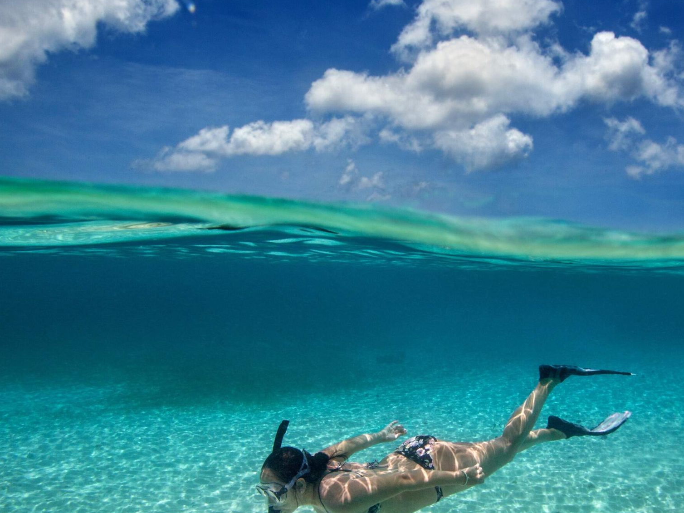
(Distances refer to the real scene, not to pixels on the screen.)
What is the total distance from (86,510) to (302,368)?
47.5ft

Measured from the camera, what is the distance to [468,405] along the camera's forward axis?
1609cm

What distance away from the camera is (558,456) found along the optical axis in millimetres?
10637

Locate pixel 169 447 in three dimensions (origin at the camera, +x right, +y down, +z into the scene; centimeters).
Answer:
(-402, 461, 1238)

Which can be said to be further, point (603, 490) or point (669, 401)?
point (669, 401)

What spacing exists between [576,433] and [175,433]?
10.6 m

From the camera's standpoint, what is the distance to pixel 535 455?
35.1ft

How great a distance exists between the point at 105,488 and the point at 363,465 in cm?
707

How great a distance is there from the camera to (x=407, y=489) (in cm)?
452

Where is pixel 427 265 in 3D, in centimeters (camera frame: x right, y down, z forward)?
(523, 60, 2968)

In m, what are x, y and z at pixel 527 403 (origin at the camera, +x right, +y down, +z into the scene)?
(2.37, 1.87, 6.03)

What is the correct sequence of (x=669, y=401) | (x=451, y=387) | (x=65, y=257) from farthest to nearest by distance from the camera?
1. (x=65, y=257)
2. (x=451, y=387)
3. (x=669, y=401)

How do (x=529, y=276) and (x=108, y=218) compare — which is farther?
(x=529, y=276)

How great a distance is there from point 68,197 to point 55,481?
22.5 feet

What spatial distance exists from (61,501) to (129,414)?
6429 mm

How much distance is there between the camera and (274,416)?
48.2ft

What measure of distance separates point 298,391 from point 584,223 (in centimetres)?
1133

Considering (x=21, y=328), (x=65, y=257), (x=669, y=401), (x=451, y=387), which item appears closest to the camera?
(x=669, y=401)

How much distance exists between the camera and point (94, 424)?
14.8 m

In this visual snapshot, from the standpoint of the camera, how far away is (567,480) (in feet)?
30.4

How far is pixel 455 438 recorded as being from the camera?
12.3 m

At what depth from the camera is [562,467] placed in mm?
9920

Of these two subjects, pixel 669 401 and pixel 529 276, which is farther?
pixel 529 276
